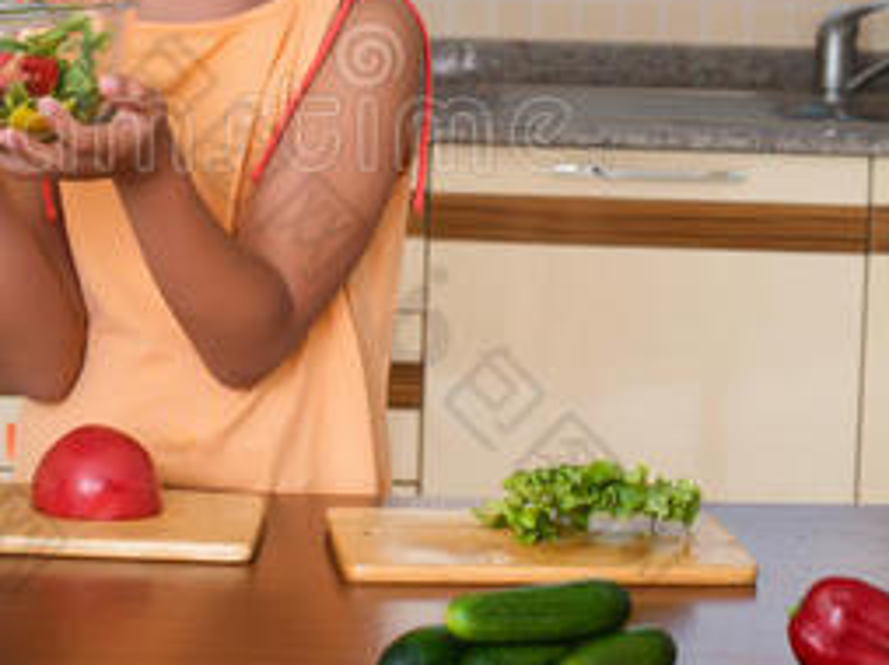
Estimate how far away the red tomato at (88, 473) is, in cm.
145.9
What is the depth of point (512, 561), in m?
1.396
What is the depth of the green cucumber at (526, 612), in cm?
117.9
